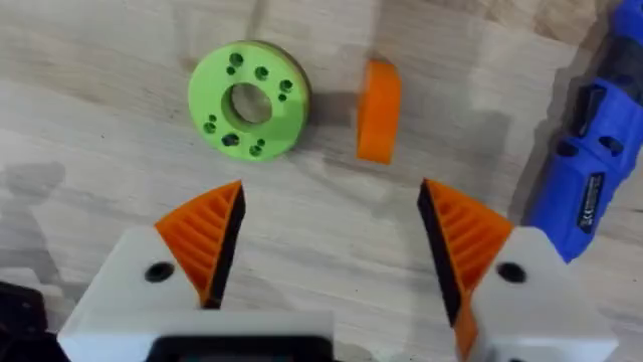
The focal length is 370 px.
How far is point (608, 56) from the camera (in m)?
0.237
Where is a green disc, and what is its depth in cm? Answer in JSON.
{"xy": [248, 61], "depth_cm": 25.4}
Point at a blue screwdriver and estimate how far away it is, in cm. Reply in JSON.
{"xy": [593, 164], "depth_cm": 25.1}
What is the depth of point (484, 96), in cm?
27.4
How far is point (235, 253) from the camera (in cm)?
36.3
